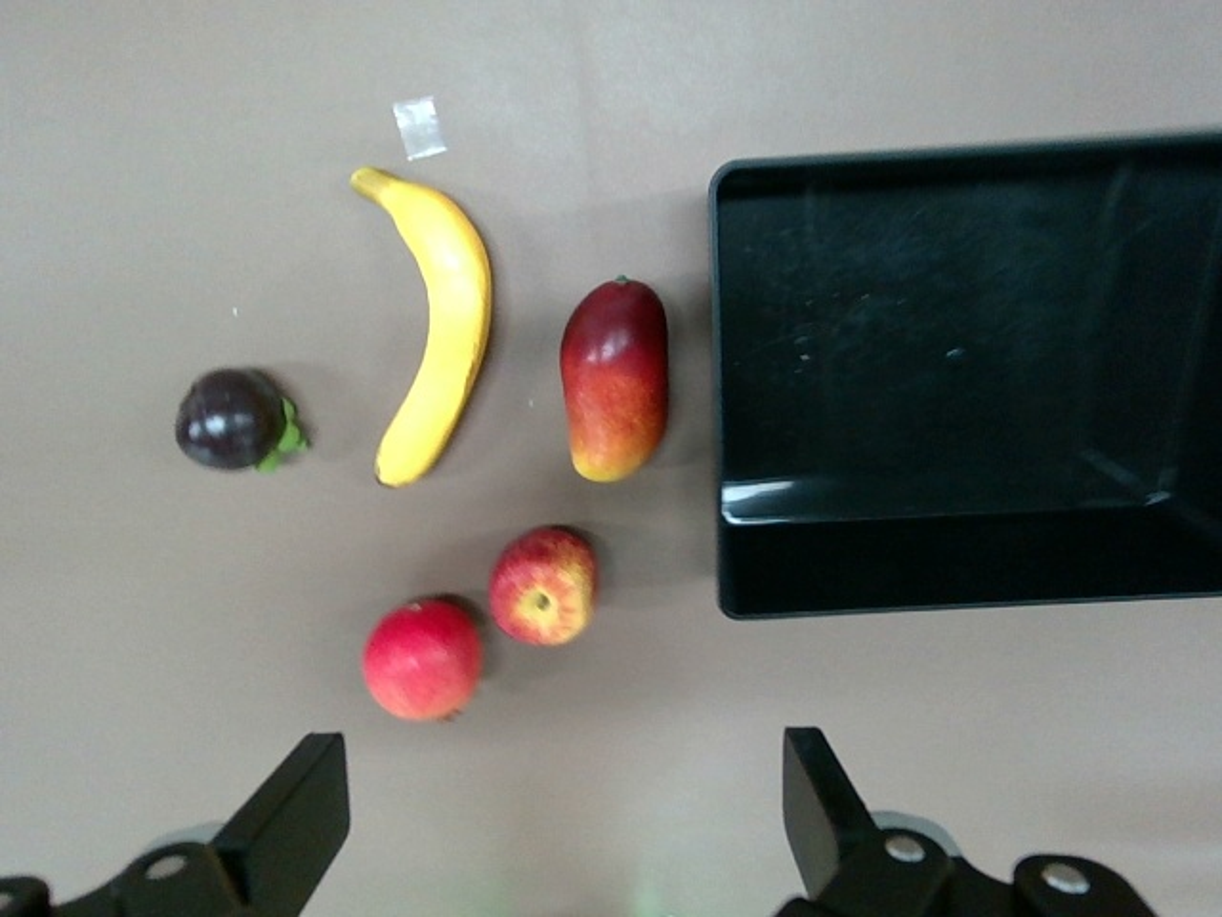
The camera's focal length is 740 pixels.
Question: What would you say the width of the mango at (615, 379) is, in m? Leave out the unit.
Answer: 0.061

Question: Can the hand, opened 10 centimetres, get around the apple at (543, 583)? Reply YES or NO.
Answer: YES.

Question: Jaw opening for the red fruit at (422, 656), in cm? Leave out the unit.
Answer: 7.8

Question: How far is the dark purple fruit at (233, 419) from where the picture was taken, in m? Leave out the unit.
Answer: 0.429

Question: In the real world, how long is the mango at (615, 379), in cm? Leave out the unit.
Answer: 11.4

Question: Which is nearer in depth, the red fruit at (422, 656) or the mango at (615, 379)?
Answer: mango

